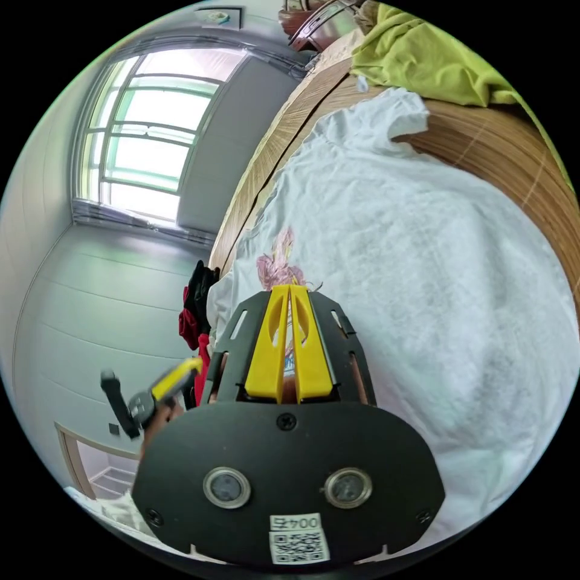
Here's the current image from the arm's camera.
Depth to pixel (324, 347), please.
0.076 m
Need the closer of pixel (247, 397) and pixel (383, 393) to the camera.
pixel (247, 397)
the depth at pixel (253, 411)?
0.047 m
